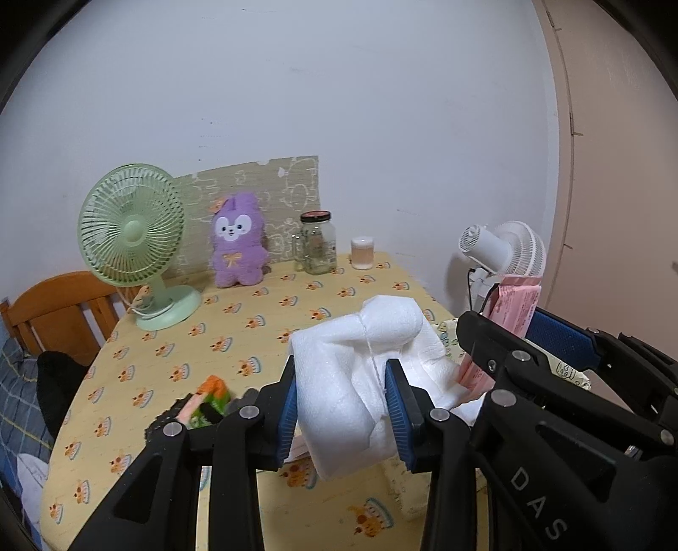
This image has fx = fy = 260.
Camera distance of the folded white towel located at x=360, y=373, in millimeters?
107
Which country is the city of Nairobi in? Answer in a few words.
Kenya
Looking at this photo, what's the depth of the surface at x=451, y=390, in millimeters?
114
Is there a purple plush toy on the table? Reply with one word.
Yes
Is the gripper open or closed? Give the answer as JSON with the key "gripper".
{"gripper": "open"}
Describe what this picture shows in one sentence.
A black gripper is at a white cloth over a table with a yellow patterned cover, with a green fan, a purple plush toy, a glass jar and other items around it.
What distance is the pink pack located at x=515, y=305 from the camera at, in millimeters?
105
